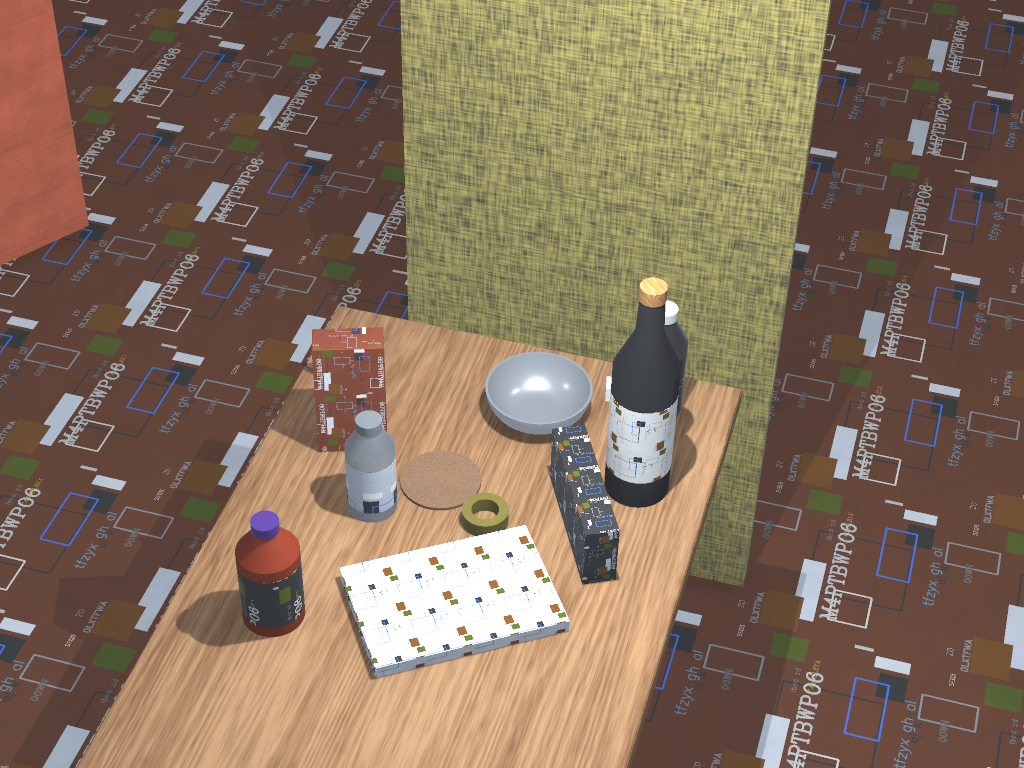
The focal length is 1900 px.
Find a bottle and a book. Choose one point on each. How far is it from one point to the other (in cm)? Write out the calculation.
Bottle: pixel (270, 577), depth ≈ 199.3 cm
Book: pixel (452, 600), depth ≈ 207.8 cm
Gap in the image plane ≈ 19.1 cm
Depth gap = 207.8 − 199.3 = 8.5 cm
Distance = √(gap in the image plane² + depth gap²) = √(19.1² + 8.5²) = 20.9 cm
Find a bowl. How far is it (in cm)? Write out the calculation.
Location: (538, 392)
Edges: (486, 393), (591, 393)
Size in the image = 591 − 486 = 105 px
Real size ≈ 12.8 cm
Depth = focal length × real size ÷ size in the image = 1900 × 12.8 ÷ 105 = 231.6 cm
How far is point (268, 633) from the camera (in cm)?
205.3
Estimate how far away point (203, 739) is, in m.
1.96
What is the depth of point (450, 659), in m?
2.04
